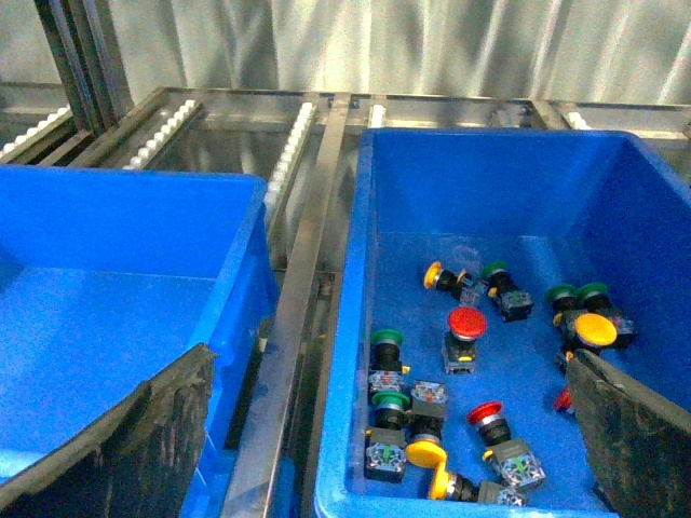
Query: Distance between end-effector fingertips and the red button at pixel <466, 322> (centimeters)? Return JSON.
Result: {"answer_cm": 40.4}
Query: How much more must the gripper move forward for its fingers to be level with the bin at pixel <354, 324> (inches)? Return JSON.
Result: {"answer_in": 7.6}
